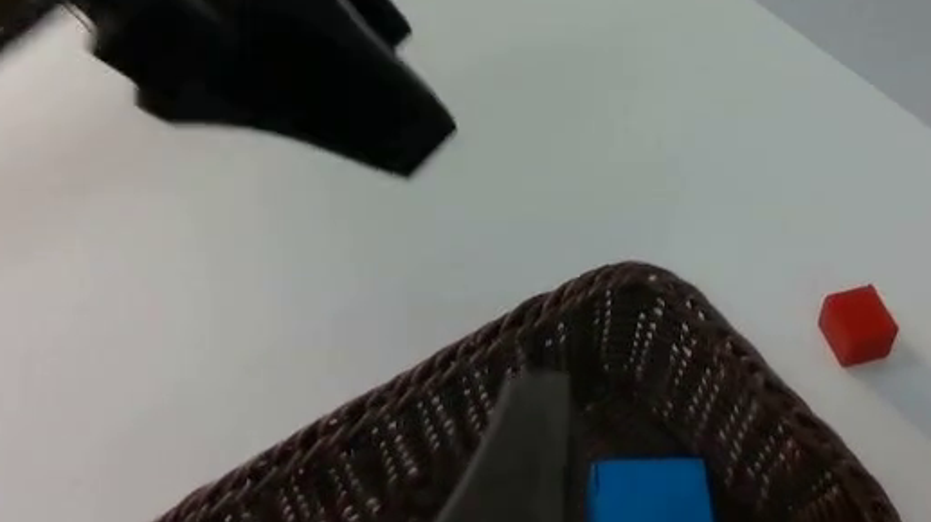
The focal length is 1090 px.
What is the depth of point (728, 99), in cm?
72.7
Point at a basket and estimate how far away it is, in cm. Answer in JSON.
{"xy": [667, 362], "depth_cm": 55.2}
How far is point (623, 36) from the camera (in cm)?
76.6
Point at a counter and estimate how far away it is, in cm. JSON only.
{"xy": [559, 63], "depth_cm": 74.6}
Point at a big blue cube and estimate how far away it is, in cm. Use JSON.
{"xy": [649, 506], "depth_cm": 46.7}
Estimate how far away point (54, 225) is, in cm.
64.2
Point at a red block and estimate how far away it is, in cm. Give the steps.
Position in the image: (859, 326)
Opposite edges: (841, 293), (876, 362)
Span in pixels = sqrt((876 - 841)^2 + (362 - 293)^2) = 77 px
Physical span ≈ 4.2 cm
Distance from the camera = focal length * physical span / span in pixels = 1090 * 4.2 / 77 = 59.5 cm
